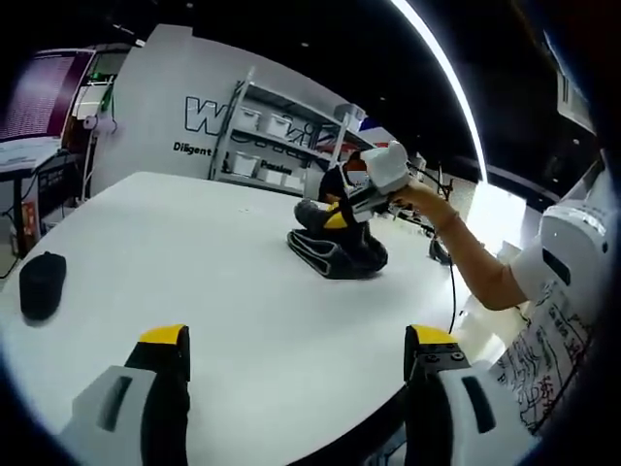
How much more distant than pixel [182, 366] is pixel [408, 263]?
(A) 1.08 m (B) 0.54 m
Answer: (B) 0.54 m
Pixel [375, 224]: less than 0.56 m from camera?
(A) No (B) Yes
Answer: (A) No
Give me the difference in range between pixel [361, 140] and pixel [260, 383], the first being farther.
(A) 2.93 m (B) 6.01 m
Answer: (A) 2.93 m
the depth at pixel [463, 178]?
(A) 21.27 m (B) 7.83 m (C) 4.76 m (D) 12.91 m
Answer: (C) 4.76 m
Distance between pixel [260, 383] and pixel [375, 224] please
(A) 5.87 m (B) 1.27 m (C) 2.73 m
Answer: (B) 1.27 m
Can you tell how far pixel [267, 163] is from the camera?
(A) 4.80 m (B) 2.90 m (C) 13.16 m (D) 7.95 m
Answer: (B) 2.90 m
